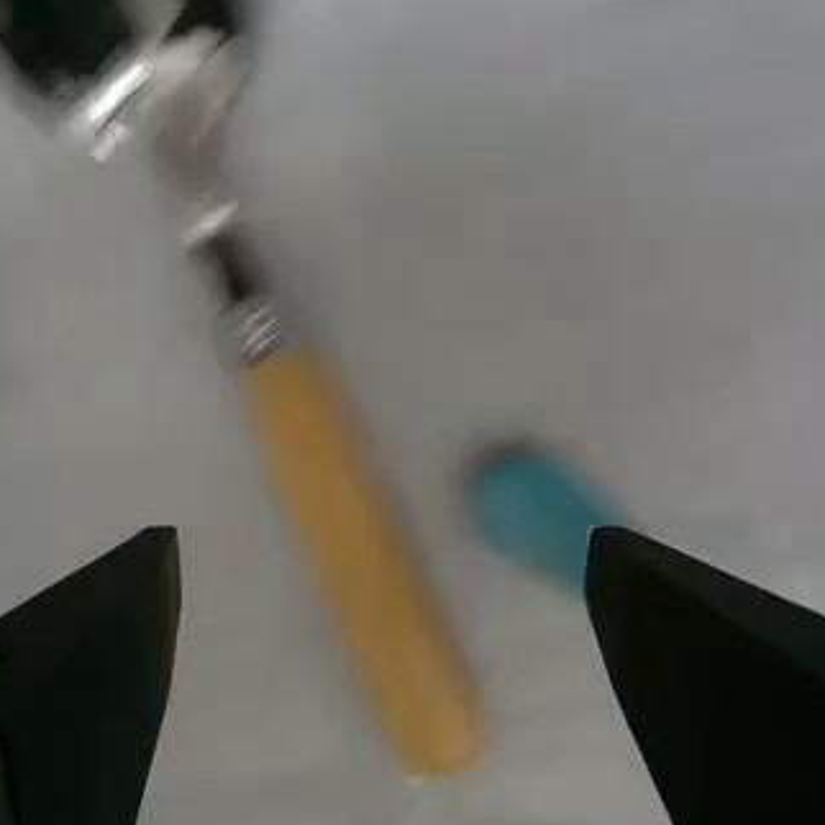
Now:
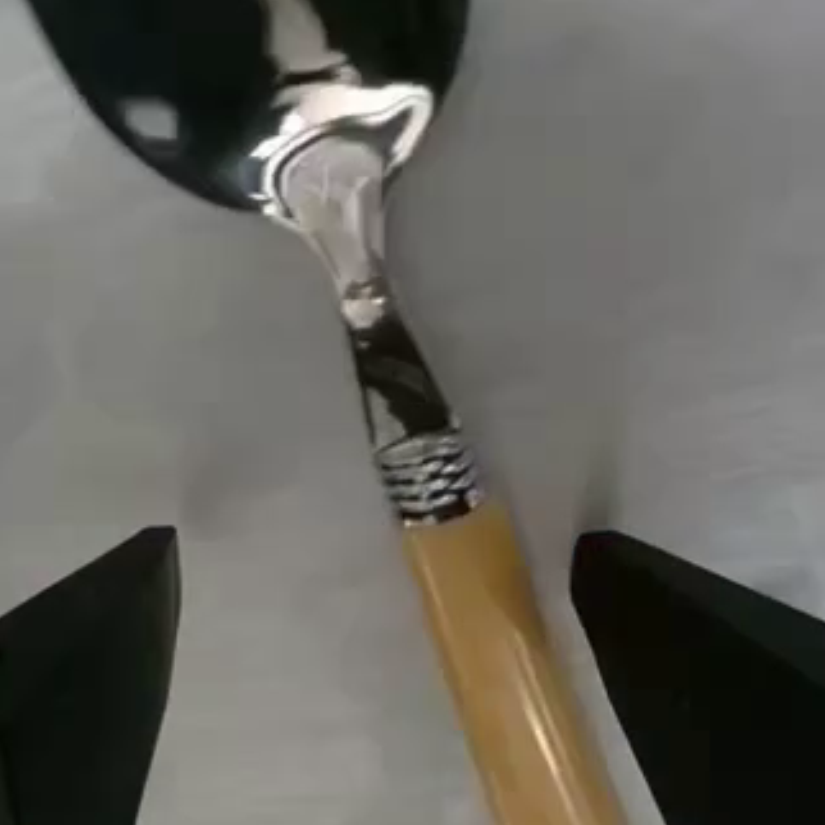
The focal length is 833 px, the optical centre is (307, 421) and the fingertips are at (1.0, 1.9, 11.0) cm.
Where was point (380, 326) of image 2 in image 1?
[222, 230]
